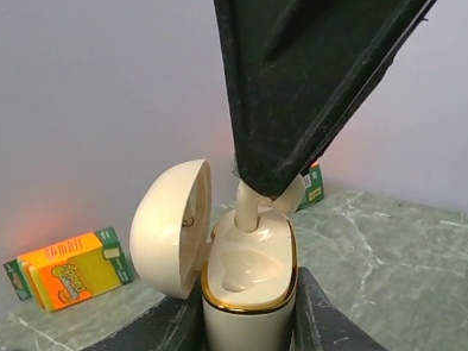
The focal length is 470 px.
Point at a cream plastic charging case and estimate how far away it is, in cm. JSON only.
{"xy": [246, 270], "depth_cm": 11.4}
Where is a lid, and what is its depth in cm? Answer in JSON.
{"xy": [172, 217], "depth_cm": 10.1}
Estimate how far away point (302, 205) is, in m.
0.826
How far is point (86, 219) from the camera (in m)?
0.737
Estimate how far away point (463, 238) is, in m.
0.656
